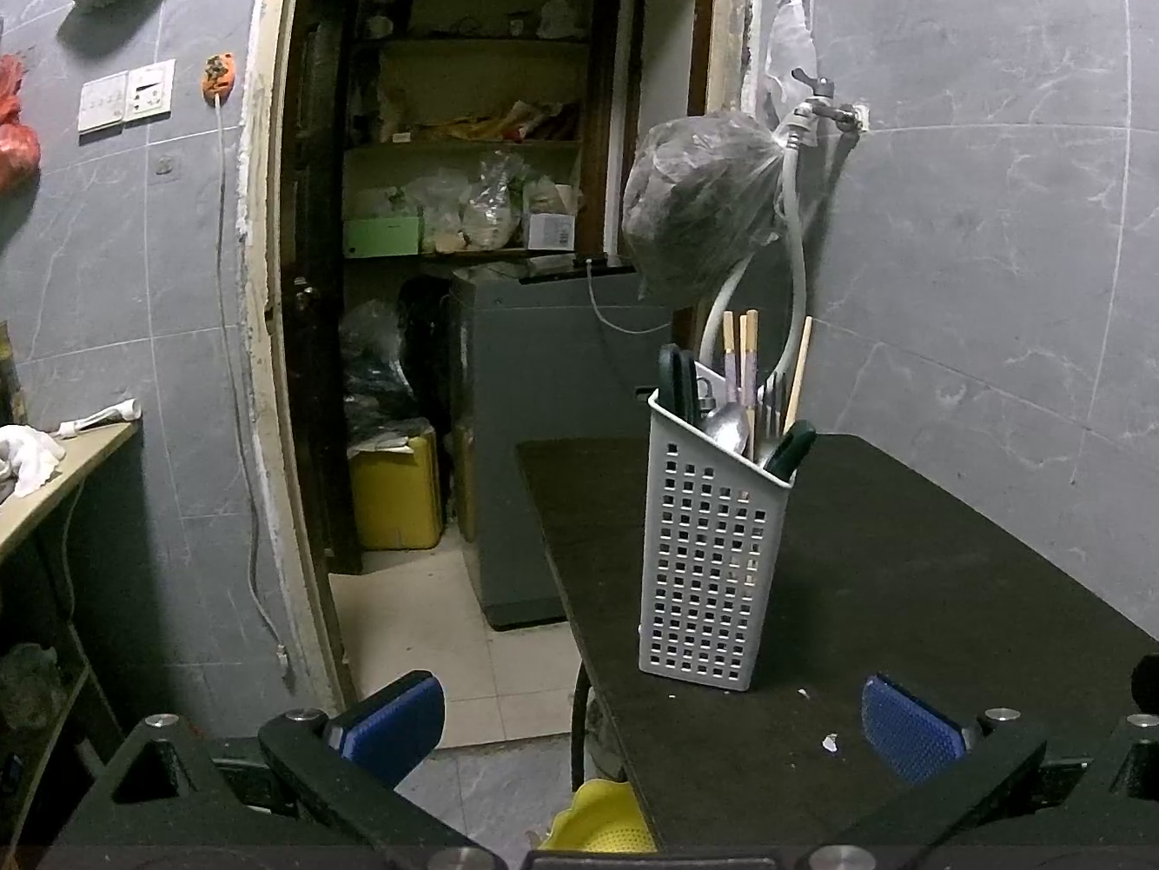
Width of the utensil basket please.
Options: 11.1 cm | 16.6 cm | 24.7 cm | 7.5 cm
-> 7.5 cm
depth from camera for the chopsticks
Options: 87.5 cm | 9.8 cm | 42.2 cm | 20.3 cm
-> 42.2 cm
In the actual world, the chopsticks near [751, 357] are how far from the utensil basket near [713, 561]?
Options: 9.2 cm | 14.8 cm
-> 14.8 cm
